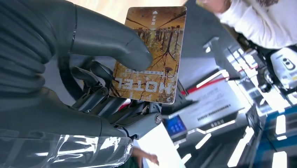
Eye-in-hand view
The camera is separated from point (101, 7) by 0.36m.
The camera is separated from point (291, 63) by 1.45m.
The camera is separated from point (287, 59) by 1.46m.
